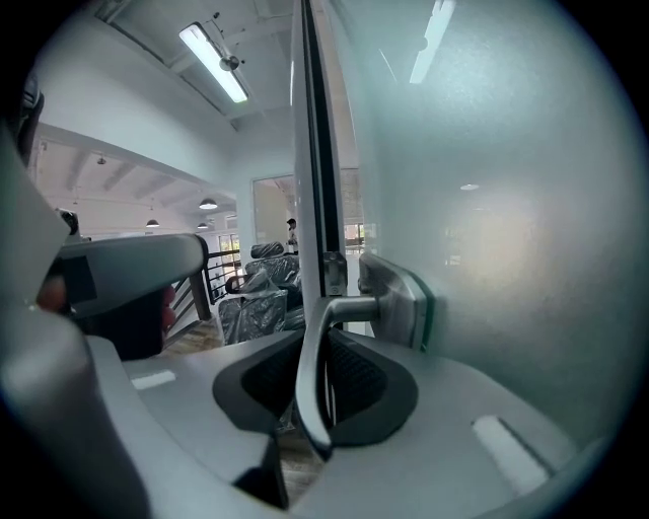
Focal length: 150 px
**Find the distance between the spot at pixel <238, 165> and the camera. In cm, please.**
Maybe 306.9 cm.

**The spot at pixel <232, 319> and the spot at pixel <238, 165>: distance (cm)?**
It comes to 360.8 cm.

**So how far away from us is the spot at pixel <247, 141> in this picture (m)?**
Roughly 2.928 m from the viewpoint.

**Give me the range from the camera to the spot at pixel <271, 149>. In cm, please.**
296.7 cm from the camera.

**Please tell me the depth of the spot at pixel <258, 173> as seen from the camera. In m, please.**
Maybe 3.102 m.

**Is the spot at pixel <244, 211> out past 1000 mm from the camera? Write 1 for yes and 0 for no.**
1

